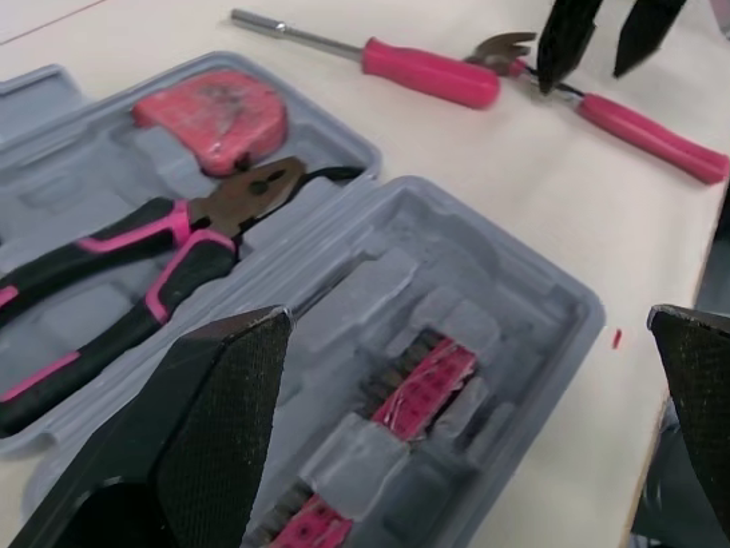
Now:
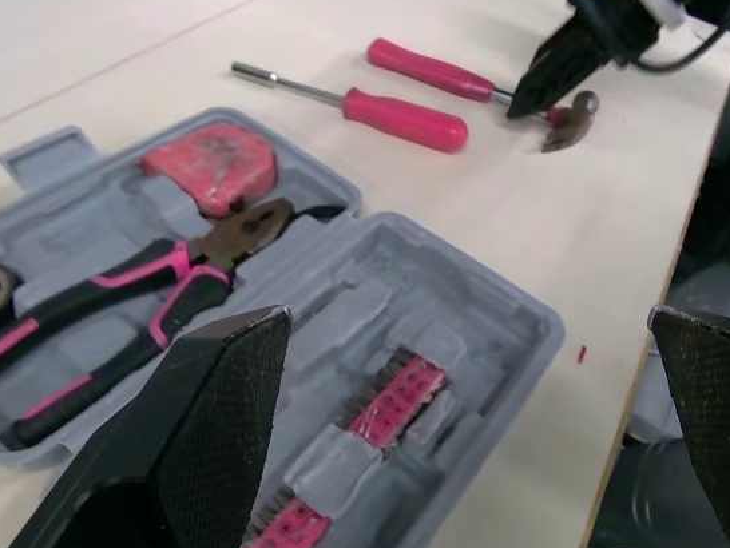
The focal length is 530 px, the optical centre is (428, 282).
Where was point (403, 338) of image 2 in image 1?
[429, 318]
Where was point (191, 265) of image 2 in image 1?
[193, 229]
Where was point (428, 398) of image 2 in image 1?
[459, 386]
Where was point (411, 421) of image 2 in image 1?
[440, 411]
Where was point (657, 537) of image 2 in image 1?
[667, 523]
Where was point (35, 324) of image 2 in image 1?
[14, 291]
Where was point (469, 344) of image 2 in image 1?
[502, 325]
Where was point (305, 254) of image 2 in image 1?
[320, 220]
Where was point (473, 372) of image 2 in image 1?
[506, 356]
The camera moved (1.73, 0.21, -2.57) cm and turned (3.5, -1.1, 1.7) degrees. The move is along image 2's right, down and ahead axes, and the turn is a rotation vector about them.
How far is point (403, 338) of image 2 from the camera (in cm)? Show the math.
In image 1: (429, 318)
Lens distortion: small
Corrected for the turn = (429, 318) rotated by (-3.5, 1.1, -1.7) degrees = (441, 351)
Parallax in x = 441 - 403 = 38 px
Pixels from centre = 441 - 428 = 13 px
Depth = (focal length * move right - pixels from centre * move ahead) / parallax = (530 * 1.73 - 13 * (-2.57)) / 38 = (916.9 - (-33.41)) / 38 = 950.31 / 38 = 25.0 cm
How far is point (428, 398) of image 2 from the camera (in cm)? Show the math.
In image 1: (459, 386)
Lens distortion: small
Corrected for the turn = (459, 386) rotated by (-3.5, 1.1, -1.7) degrees = (473, 419)
Parallax in x = 473 - 428 = 45 px
Pixels from centre = 473 - 428 = 45 px
Depth = (focal length * move right - pixels from centre * move ahead) / parallax = (530 * 1.73 - 45 * (-2.57)) / 45 = (916.9 - (-115.65)) / 45 = 1032.55 / 45 = 22.9 cm
